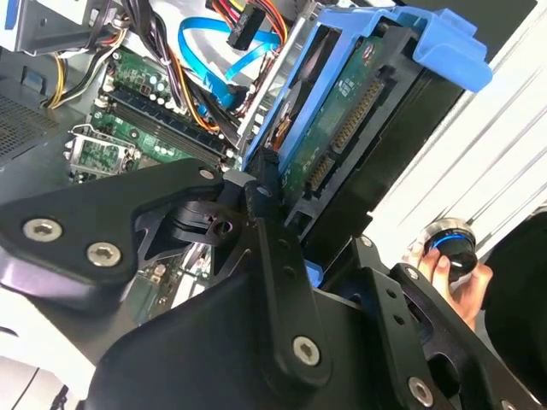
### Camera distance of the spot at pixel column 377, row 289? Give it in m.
Roughly 0.090 m.

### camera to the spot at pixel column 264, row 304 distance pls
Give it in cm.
That's 7.0 cm.

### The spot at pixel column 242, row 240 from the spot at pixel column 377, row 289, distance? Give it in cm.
Looks like 4.0 cm.

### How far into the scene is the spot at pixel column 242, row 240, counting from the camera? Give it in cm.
Its depth is about 9.9 cm.

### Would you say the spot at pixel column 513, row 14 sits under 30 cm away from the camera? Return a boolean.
True

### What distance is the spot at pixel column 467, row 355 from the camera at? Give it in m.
Roughly 0.090 m from the viewpoint.

